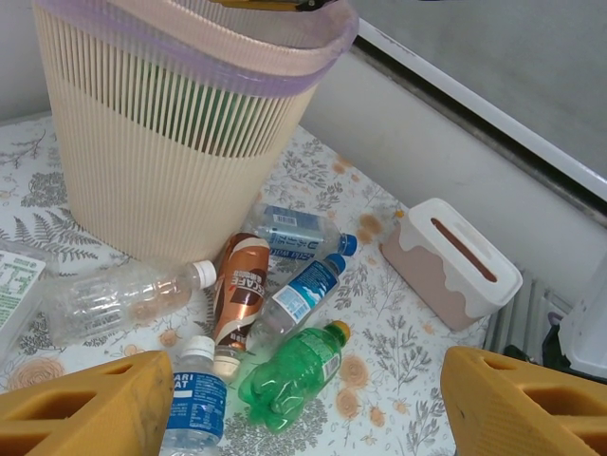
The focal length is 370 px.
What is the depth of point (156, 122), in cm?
28.4
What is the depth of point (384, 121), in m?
0.830
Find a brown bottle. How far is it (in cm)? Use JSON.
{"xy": [238, 286], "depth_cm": 40.5}
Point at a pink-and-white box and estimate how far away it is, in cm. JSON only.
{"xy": [450, 261], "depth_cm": 52.7}
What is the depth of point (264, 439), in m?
0.366
